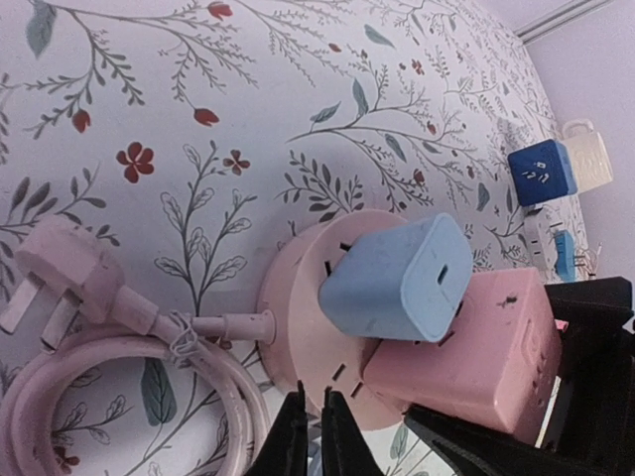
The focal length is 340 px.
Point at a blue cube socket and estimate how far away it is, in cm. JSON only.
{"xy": [398, 287], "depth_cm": 9.3}
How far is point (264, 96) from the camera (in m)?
0.16
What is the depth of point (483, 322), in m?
0.10
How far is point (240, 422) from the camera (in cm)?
11.8
